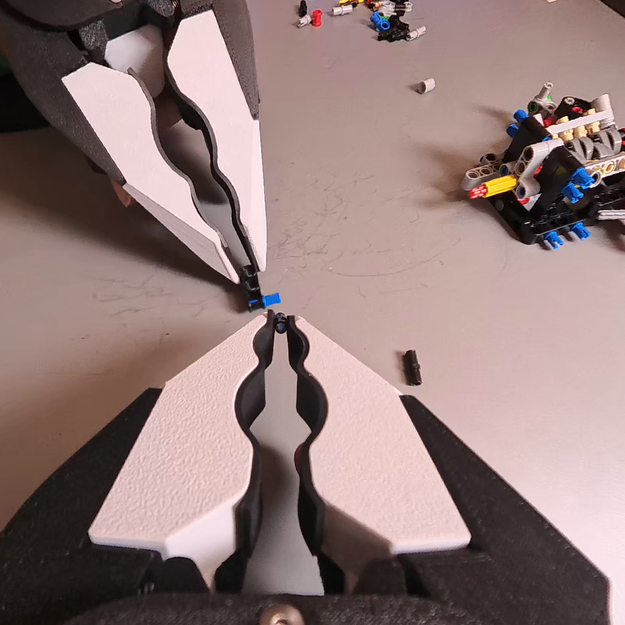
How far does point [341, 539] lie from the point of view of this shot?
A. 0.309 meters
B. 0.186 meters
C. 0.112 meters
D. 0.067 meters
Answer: D. 0.067 meters
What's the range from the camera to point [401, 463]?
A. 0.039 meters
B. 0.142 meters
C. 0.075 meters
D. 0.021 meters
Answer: C. 0.075 meters
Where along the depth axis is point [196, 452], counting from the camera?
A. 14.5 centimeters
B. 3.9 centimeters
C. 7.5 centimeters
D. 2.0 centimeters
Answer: C. 7.5 centimeters
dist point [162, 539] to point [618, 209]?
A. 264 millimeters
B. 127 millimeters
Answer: A. 264 millimeters
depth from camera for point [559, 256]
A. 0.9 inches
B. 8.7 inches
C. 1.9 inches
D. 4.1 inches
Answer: B. 8.7 inches
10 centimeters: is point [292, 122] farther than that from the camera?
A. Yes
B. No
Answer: A. Yes
